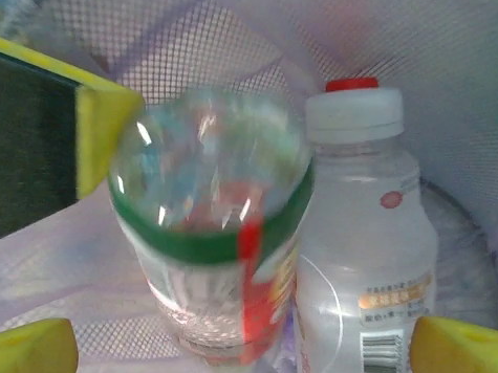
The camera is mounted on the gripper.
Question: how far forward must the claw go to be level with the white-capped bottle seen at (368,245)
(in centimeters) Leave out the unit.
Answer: 6.8

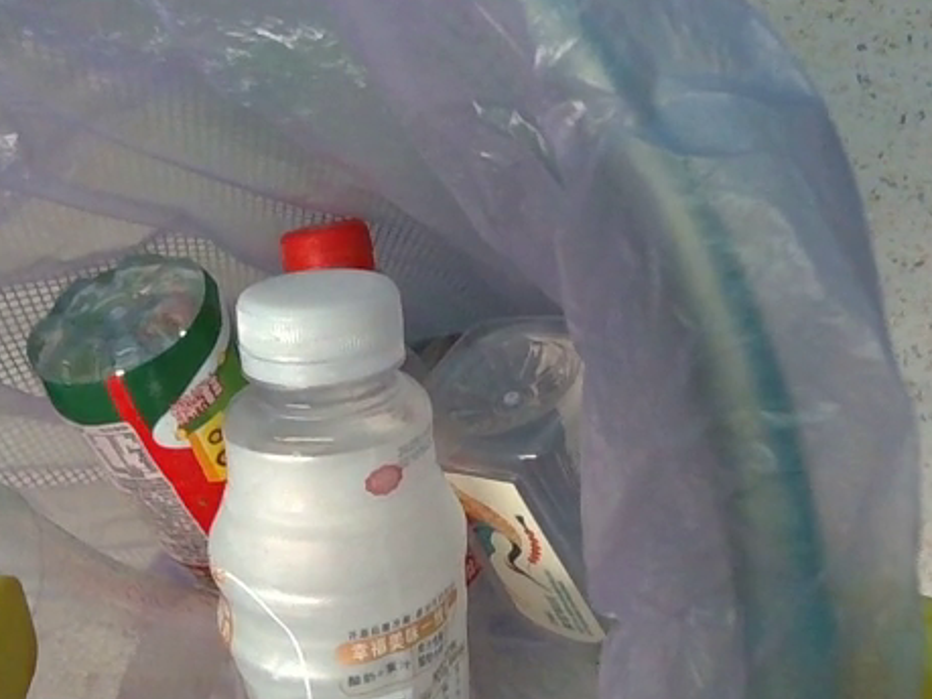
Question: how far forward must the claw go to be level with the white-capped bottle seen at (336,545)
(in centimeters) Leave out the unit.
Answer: 6.8

